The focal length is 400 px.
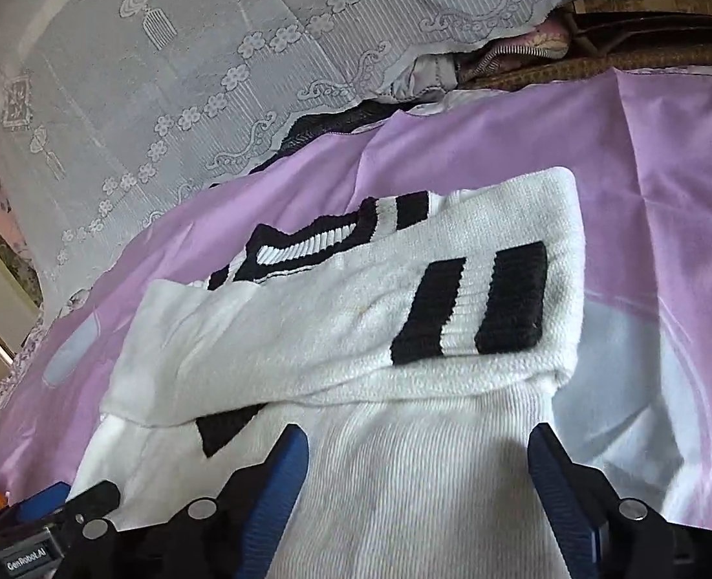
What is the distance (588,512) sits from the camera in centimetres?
6.6

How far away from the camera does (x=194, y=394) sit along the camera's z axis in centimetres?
22.8

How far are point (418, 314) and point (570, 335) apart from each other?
70 millimetres

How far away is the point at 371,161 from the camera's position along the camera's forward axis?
1.211 ft

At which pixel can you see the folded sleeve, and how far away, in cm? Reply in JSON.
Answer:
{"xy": [353, 328], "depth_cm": 20.0}

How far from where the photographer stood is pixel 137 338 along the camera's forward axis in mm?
322

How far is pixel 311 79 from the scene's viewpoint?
55.3cm

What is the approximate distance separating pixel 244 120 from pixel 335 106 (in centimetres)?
16.2

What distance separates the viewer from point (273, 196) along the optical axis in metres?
0.468

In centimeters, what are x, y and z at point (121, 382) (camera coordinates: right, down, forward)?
(-20.4, 7.2, 29.3)

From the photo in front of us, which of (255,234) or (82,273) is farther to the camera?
(82,273)

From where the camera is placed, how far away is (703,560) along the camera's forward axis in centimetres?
4.5

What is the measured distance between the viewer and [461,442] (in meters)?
0.126

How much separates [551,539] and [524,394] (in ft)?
0.178

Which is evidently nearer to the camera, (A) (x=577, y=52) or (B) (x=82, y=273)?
(A) (x=577, y=52)

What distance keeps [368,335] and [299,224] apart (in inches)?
8.64

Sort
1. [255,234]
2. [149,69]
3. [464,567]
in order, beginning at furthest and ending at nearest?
[149,69]
[255,234]
[464,567]

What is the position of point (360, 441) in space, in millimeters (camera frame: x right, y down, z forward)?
(1, 58, 147)
